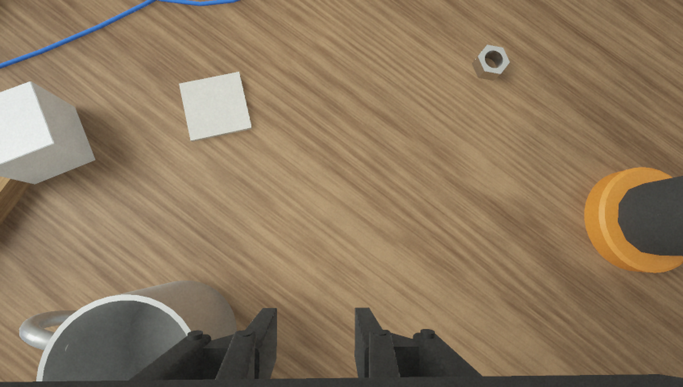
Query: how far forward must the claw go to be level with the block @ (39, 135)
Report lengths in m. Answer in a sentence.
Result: The block @ (39, 135) lies ahead of the gripper tips, along the gripper axis, by 0.116 m.
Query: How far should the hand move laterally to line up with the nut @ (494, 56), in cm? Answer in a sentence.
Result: The side-to-side move that centers the gripper on the nut @ (494, 56) is 15.8 cm right.
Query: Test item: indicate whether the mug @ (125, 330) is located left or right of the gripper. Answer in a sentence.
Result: The mug @ (125, 330) is positioned to the gripper's left.
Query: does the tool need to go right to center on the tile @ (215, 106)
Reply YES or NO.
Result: NO.
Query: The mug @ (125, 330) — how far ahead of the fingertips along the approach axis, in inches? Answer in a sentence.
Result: Along the tool axis, the mug @ (125, 330) sits beyond the tool tip by 5.4 in.
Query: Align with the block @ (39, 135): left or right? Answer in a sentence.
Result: Relative to the end effector, the block @ (39, 135) falls on the left.
